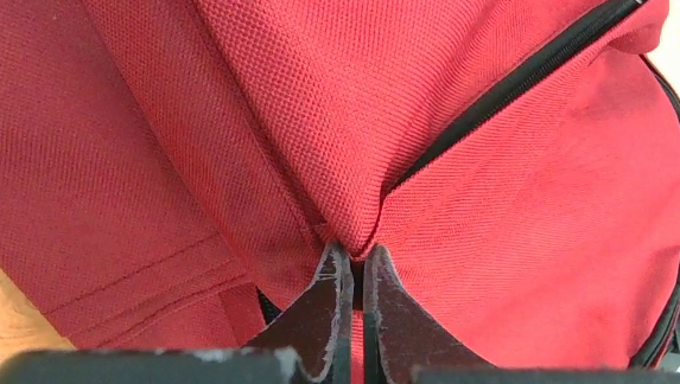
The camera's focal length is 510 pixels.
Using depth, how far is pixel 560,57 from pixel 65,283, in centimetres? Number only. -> 19.8
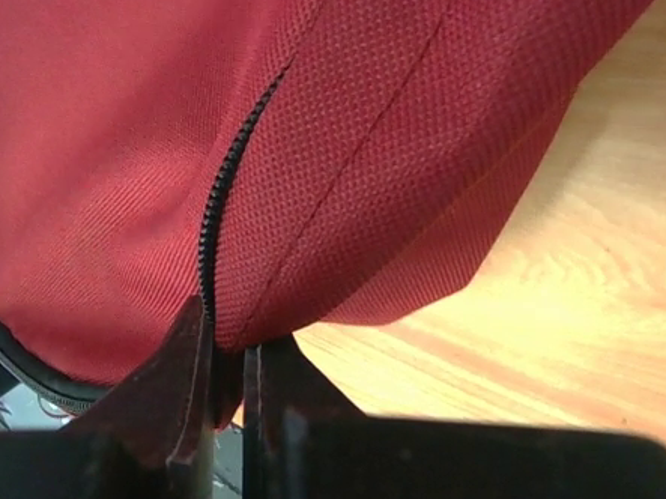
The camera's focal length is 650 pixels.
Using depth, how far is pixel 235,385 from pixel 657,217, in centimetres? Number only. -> 11.1
